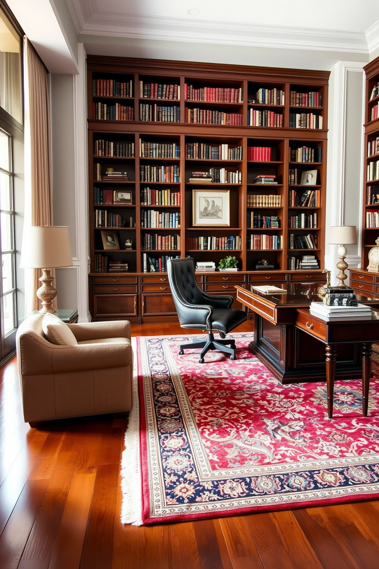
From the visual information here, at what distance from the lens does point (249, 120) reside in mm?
5727

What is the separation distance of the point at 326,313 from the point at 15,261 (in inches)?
131

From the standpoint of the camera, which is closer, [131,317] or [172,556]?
[172,556]

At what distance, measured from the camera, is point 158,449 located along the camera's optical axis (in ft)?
7.38

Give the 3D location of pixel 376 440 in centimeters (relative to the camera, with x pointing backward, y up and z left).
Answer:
(-233, -92, -110)

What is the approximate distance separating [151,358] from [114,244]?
233 cm

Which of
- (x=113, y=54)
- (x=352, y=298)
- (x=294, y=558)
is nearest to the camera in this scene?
(x=294, y=558)

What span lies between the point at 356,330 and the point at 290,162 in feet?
12.7

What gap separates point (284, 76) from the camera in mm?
5695

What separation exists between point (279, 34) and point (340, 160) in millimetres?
1873

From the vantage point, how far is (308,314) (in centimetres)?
287

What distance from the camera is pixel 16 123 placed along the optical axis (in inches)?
161

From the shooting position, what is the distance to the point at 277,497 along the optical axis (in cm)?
180

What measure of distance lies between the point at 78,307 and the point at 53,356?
289 centimetres

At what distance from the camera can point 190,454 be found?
2189 mm

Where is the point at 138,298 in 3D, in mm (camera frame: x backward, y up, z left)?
(-5590, -203, 727)

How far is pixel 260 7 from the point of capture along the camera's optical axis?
4656 mm

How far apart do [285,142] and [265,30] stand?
1.45 m

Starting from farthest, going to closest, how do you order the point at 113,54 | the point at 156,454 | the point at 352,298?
1. the point at 113,54
2. the point at 352,298
3. the point at 156,454

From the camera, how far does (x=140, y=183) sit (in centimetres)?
570

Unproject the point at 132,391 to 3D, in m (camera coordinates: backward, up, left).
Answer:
(-2.89, -0.78, 0.42)

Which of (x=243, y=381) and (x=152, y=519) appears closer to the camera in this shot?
(x=152, y=519)

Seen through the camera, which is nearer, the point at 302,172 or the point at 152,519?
the point at 152,519
